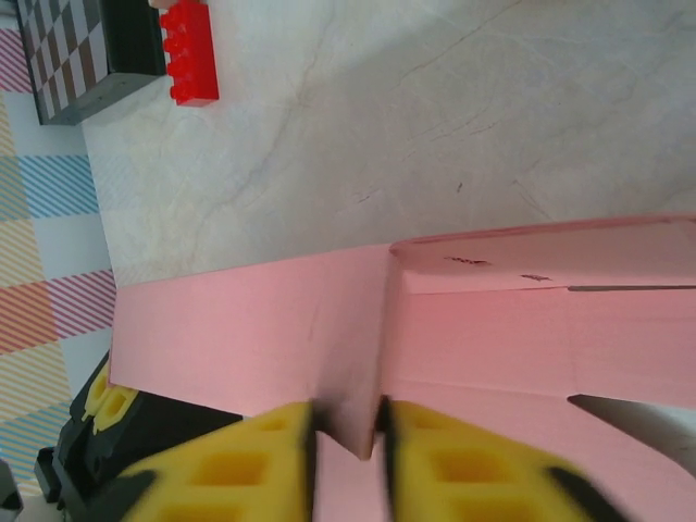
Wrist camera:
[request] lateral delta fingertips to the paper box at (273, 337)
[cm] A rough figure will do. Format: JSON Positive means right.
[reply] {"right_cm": -2}
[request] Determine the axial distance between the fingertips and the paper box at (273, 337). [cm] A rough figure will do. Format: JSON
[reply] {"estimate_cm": 2}
